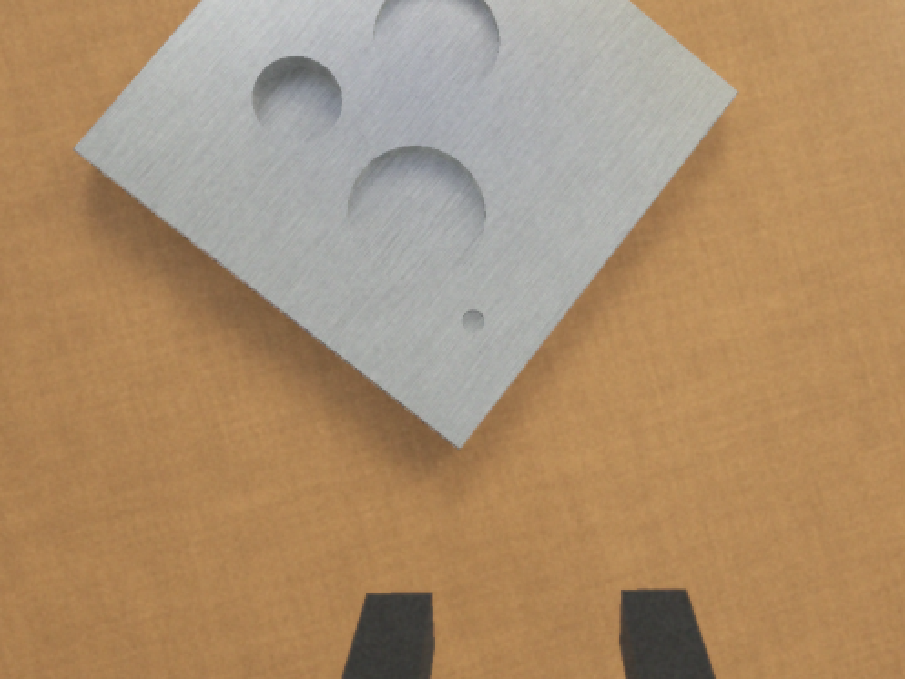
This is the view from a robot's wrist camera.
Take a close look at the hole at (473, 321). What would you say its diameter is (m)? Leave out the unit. 0.007
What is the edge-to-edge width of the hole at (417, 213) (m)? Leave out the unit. 0.044
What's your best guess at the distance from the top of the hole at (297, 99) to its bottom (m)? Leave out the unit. 0.009
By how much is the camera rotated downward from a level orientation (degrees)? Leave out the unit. 83
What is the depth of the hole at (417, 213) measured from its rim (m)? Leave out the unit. 0.006
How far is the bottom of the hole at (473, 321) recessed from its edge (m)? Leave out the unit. 0.003
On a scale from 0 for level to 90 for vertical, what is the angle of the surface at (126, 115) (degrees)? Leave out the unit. 0
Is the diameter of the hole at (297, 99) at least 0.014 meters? yes
